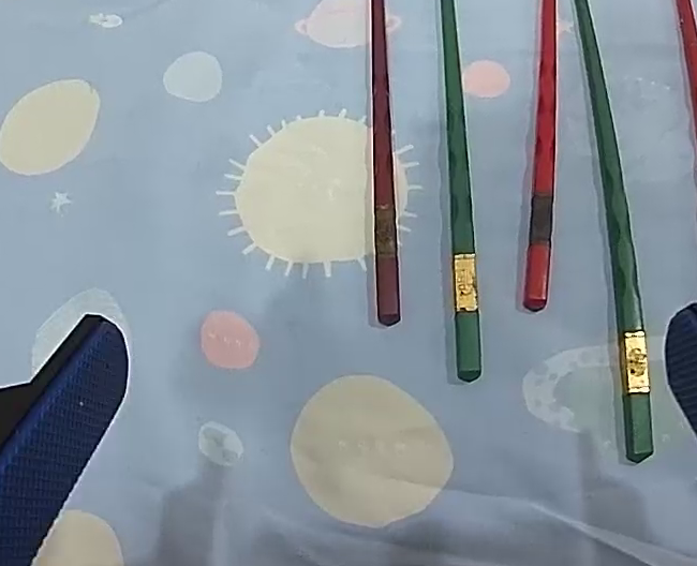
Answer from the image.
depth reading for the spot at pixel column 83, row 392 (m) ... 0.101
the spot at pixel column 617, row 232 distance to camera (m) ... 0.208
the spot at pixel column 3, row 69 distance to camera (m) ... 0.281
